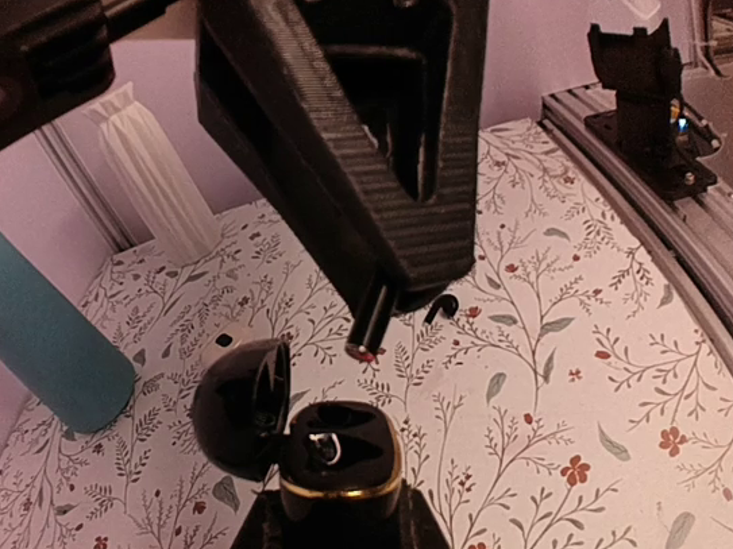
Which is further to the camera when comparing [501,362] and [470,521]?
[501,362]

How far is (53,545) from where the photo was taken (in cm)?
28.6

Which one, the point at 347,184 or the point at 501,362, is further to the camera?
the point at 501,362

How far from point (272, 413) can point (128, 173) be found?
0.497 m

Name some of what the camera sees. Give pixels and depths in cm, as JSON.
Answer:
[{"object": "open case", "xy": [340, 483], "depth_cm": 6.7}]

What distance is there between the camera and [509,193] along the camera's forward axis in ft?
1.510

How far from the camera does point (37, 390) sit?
338 mm

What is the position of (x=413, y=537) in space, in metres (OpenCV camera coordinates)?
(0.009, 0.048, 0.075)

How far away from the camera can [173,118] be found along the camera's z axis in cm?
61.7

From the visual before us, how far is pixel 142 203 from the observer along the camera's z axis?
0.511 m

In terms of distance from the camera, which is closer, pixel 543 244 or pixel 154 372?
pixel 543 244

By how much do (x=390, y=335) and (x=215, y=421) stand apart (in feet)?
0.955

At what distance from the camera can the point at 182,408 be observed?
375 millimetres

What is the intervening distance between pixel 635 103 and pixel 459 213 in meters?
0.428

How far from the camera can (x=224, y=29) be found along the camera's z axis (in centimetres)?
8.3

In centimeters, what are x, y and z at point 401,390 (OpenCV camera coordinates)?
(2.5, 8.3, 32.1)

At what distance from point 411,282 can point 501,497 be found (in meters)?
0.215

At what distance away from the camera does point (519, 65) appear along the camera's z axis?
0.590 meters
